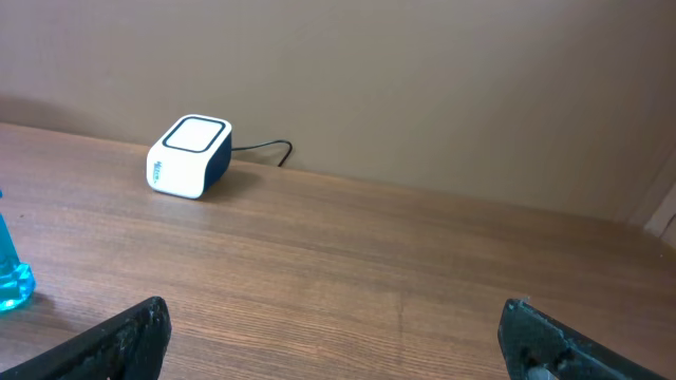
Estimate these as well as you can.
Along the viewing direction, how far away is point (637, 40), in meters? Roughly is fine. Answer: 0.52
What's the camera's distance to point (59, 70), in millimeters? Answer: 603
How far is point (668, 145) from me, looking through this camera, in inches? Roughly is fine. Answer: 23
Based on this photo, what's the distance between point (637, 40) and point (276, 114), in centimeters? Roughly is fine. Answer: 58
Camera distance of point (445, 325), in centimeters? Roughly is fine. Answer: 34
